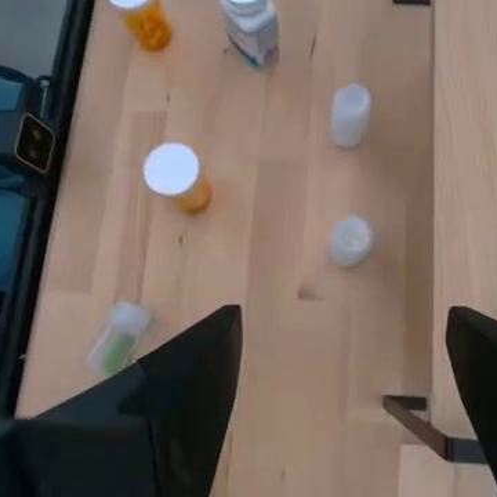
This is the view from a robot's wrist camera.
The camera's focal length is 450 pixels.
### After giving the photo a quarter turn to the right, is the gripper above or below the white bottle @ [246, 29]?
Below

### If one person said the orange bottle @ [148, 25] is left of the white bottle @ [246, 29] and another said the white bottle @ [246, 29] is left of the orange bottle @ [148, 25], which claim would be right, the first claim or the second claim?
The first claim

